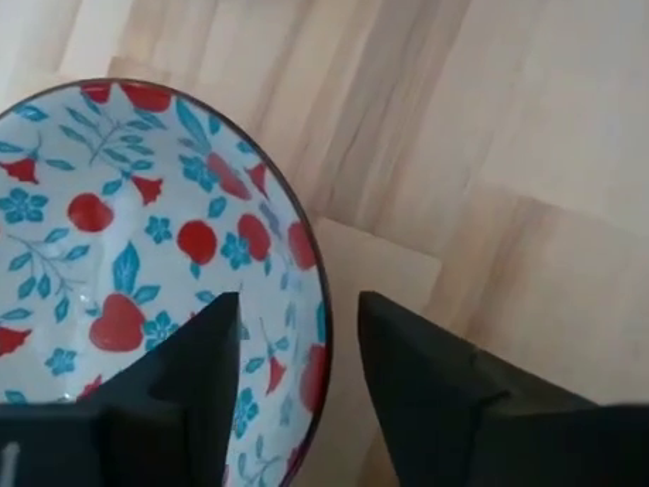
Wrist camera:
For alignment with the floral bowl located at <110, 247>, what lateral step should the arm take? Left 6.0 cm
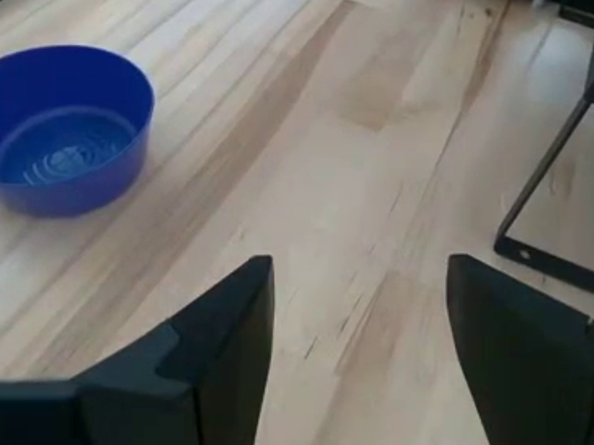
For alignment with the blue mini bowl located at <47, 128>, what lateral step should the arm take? Left 19.4 cm
